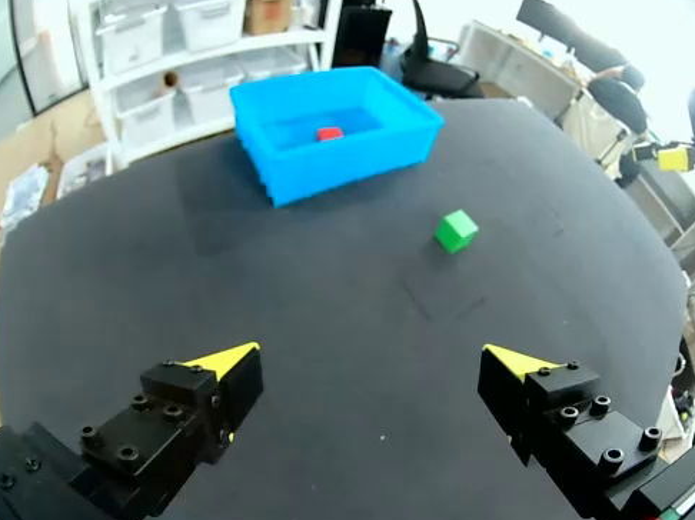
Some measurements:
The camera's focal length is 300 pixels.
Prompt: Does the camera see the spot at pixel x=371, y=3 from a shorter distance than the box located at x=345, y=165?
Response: no

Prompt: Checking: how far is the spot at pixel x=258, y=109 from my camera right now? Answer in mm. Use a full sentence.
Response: The distance from the camera to the spot at pixel x=258, y=109 is 358 mm.

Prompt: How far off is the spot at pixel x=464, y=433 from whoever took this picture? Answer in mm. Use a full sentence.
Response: The spot at pixel x=464, y=433 appears at a camera distance of 210 mm.

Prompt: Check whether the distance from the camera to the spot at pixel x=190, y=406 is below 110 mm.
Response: yes

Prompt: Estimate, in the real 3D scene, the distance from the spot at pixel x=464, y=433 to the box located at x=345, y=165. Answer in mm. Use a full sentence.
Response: The distance from the spot at pixel x=464, y=433 to the box located at x=345, y=165 is 289 mm.

